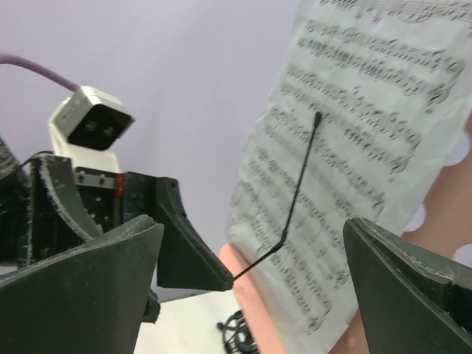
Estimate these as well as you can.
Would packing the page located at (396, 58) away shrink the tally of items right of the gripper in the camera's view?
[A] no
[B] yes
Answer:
[B] yes
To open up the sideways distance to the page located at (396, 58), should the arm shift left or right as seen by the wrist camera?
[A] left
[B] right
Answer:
[A] left
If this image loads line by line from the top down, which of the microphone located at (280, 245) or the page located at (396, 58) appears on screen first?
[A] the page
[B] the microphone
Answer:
[A] the page
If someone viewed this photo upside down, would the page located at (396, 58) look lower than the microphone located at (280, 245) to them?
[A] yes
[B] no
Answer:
[A] yes
